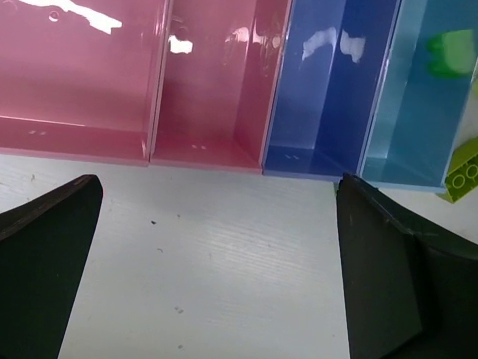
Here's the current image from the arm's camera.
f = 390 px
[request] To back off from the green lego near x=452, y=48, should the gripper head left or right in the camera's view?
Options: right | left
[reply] left
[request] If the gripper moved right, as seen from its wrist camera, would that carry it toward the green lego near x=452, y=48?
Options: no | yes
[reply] yes
